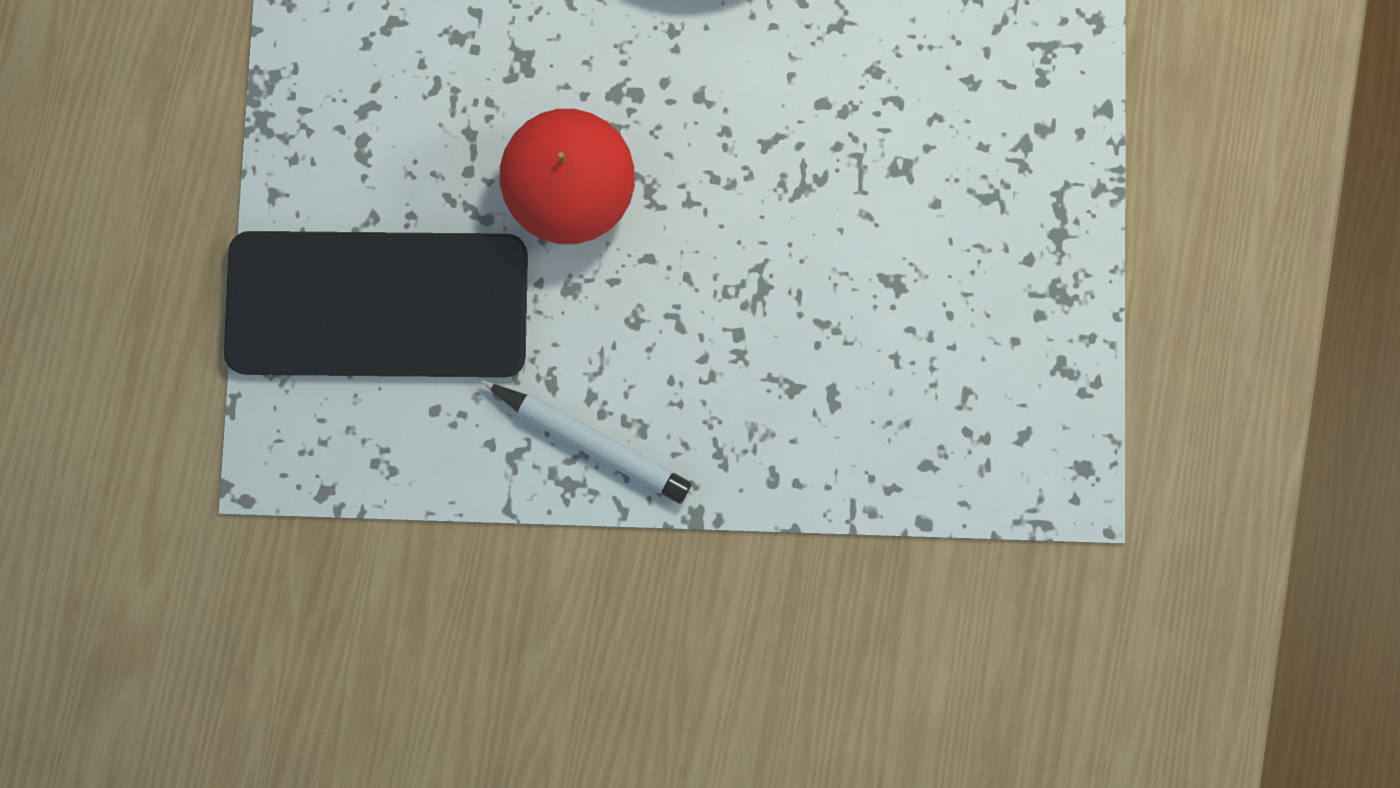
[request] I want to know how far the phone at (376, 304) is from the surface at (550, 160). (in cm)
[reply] 11.8
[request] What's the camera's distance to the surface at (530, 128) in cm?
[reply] 79.9
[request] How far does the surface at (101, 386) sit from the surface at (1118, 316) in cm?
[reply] 50.3
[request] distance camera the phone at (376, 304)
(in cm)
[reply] 83.2
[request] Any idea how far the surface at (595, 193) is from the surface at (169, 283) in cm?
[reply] 22.4
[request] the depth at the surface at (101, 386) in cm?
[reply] 83.7
